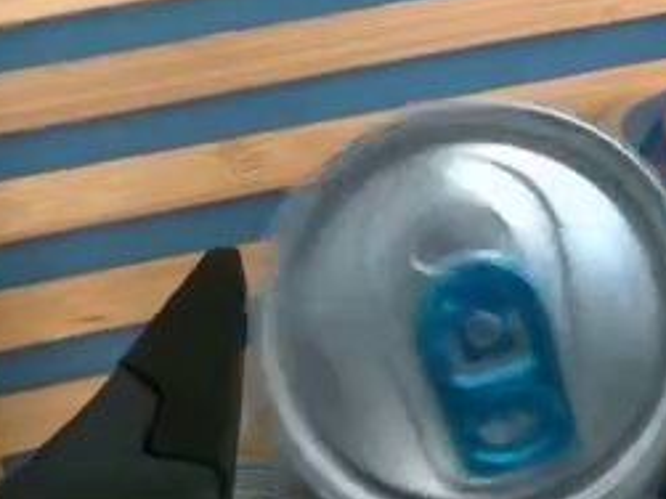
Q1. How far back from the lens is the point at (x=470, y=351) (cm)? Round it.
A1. 9 centimetres

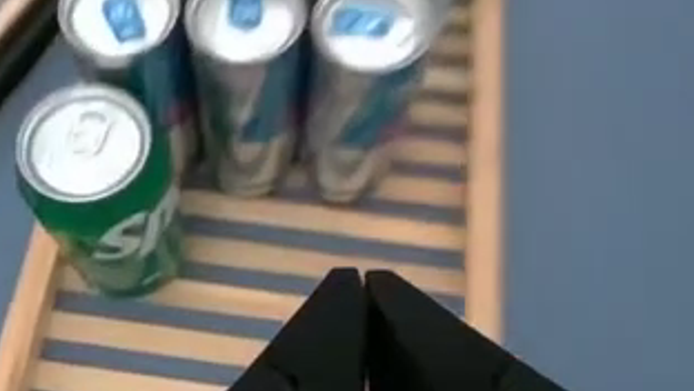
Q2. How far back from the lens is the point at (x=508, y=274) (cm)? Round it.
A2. 42 centimetres

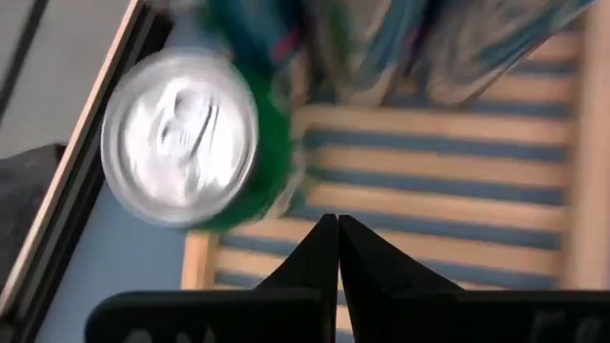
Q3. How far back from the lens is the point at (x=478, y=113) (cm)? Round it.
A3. 20 centimetres

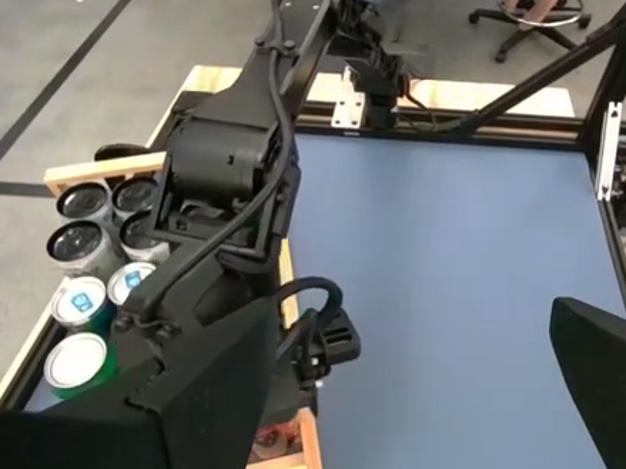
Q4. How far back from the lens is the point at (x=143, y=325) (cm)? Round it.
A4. 26 centimetres

